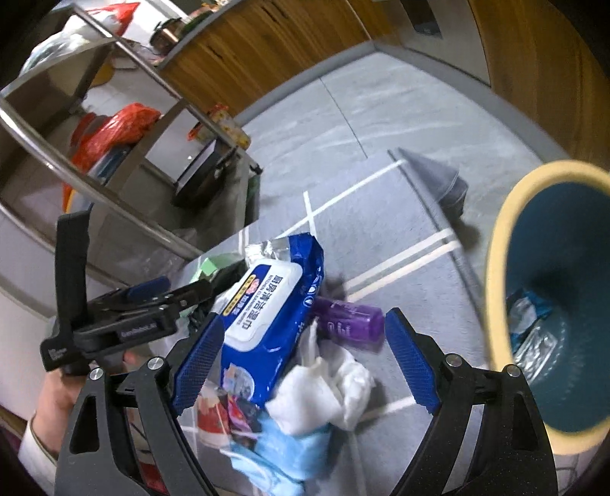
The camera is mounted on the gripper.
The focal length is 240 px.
[request] camera-to-metal shelf rack @ column 113, row 198 minus camera-to-blue wet-wipe pack @ column 266, row 317?
a. 72 millimeters
b. 136 millimeters
c. 257 millimeters
d. 487 millimeters
[reply] b
[request] camera-to-spot at pixel column 361, row 291 minus camera-to-spot at pixel column 374, row 422?
a. 69 millimeters
b. 134 millimeters
[reply] a
[request] camera-to-spot at pixel column 272, row 82 minus camera-to-purple bottle @ column 350, row 318?
a. 1946 millimeters
b. 1037 millimeters
[reply] b
